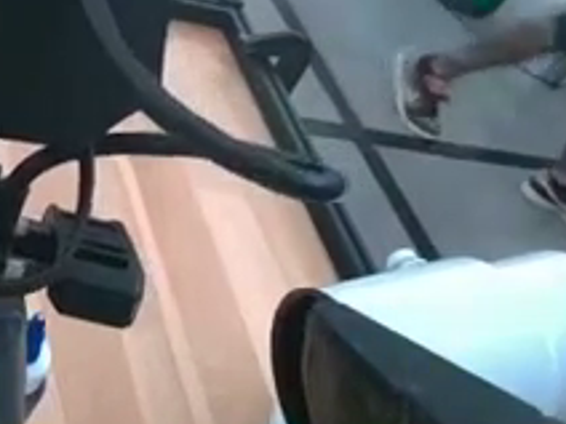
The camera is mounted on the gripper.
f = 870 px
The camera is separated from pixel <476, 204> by 274.0 centimetres.
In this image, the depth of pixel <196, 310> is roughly 56.5 centimetres.
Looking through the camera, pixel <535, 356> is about 44.2 centimetres away.
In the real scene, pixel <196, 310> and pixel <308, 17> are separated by 263.1 centimetres, point to point.
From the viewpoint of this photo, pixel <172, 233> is 60.5 centimetres away.
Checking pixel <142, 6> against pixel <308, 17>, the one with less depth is pixel <142, 6>.
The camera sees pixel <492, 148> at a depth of 306.3 centimetres.
